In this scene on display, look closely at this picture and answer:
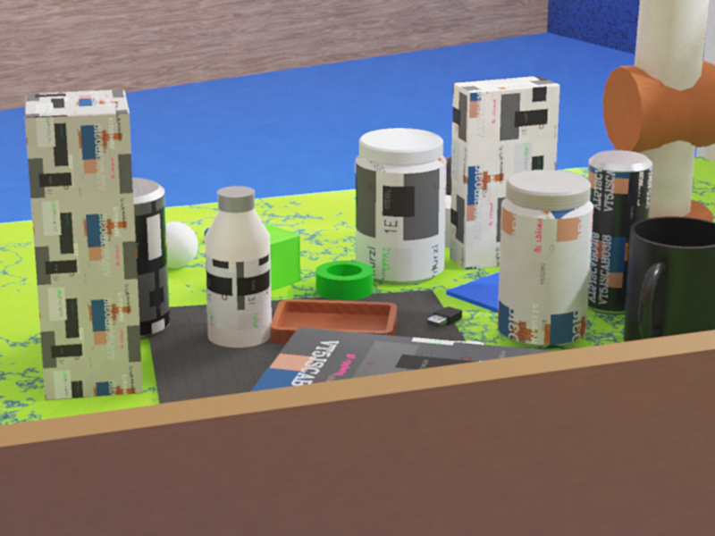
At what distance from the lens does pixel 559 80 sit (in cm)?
495.8

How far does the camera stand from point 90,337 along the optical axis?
1.172 metres

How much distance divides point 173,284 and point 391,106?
3.266 metres

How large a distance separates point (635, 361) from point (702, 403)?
4.4cm

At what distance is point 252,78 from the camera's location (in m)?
4.988

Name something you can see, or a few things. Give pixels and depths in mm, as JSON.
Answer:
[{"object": "tray", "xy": [332, 317], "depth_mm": 1327}, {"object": "plug", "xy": [445, 316], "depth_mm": 1318}]

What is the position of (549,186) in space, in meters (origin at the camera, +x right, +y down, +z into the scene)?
(0.152, -0.065, 1.249)

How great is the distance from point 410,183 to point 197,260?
0.232 meters

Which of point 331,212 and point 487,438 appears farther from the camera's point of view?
point 331,212

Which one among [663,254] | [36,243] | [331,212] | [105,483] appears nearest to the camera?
[105,483]

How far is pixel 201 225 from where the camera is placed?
1.579 metres

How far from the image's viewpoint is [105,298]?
3.818 feet

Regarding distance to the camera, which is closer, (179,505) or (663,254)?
(179,505)

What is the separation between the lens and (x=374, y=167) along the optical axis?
1386mm

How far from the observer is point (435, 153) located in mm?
1389

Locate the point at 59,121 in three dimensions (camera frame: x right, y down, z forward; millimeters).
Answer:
(-211, -103, 1113)

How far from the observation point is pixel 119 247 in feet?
3.781

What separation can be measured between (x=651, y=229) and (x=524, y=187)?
0.126m
